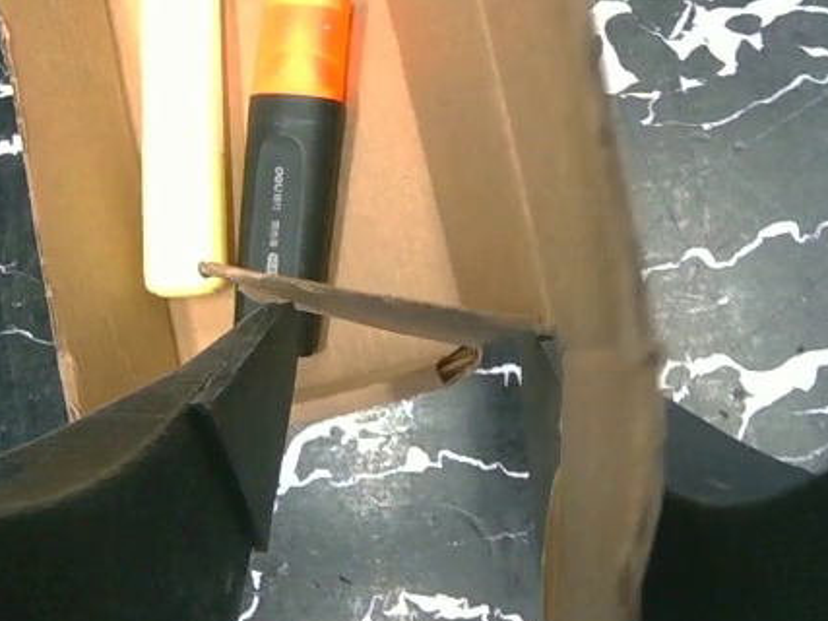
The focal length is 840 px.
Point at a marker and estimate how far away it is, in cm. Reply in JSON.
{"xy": [299, 80], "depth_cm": 23.3}
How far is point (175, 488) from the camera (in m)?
0.084
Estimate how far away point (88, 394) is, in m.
0.213
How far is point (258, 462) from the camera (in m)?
0.120
